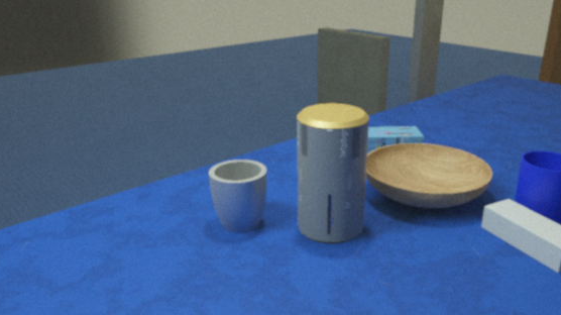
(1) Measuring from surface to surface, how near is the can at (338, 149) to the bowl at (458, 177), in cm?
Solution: 3.0
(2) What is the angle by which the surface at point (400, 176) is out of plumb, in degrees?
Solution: 65
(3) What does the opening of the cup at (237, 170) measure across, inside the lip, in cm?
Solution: 4.6
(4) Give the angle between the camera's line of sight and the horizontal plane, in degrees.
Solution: 22
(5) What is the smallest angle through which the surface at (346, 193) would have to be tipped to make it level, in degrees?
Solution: 90
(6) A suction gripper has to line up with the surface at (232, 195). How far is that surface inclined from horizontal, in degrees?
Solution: 88
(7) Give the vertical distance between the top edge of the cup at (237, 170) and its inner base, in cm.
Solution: 5.5
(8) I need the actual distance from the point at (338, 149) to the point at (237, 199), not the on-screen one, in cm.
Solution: 10.9
